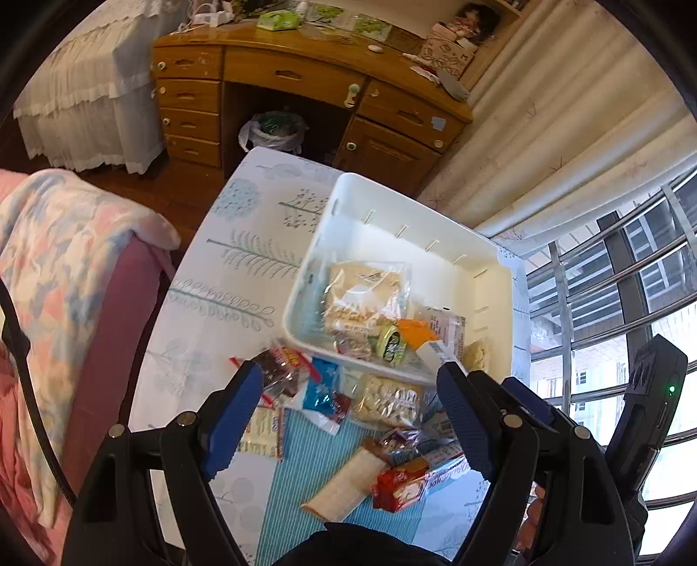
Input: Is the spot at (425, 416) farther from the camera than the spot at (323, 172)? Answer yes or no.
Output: No
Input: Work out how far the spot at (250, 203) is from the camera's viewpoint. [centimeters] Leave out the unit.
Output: 38.6
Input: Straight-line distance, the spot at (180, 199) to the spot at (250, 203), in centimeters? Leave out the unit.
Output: 94.1
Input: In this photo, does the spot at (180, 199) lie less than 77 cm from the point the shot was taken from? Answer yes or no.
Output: No
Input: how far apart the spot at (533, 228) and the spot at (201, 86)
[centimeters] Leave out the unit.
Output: 112.3
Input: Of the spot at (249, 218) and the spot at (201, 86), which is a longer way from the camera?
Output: spot at (201, 86)
